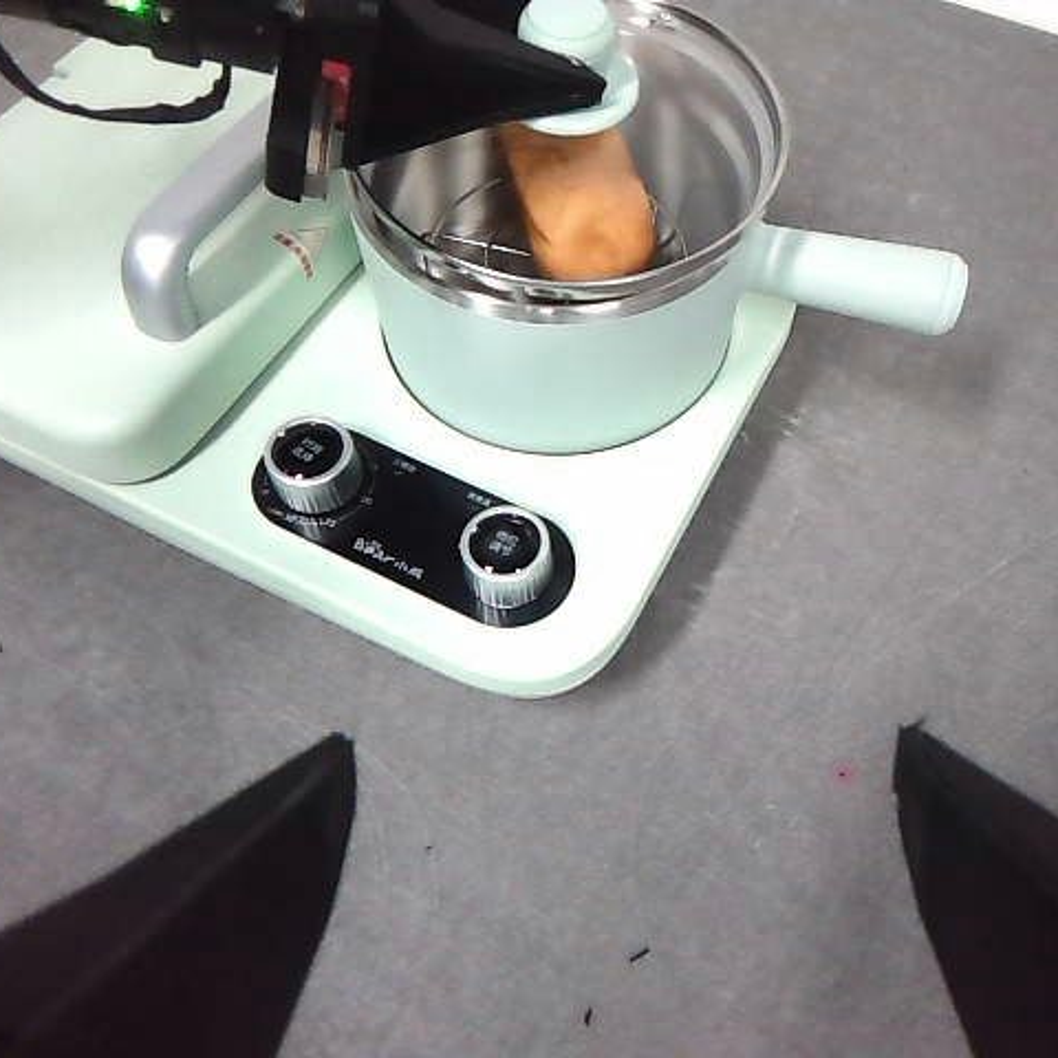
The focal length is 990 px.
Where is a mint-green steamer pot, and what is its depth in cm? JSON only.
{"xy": [527, 362], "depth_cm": 35.3}
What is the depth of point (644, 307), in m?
0.340
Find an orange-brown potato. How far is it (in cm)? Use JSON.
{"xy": [587, 203], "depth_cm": 36.2}
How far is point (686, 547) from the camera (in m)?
0.448
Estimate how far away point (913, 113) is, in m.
0.608
